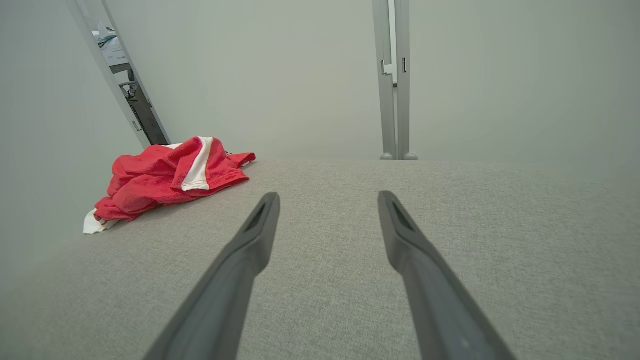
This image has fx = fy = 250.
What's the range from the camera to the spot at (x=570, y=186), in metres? Somewhere near 0.290 metres.
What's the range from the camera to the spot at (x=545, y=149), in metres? Somewhere near 0.582 metres.
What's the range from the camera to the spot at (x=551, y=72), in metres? Somewhere near 0.508 metres.
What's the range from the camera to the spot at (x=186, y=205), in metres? Somewhere near 0.420 metres.
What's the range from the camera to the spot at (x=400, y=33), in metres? Somewhere near 0.590 metres.
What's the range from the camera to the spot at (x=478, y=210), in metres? Somewhere near 0.277 metres.
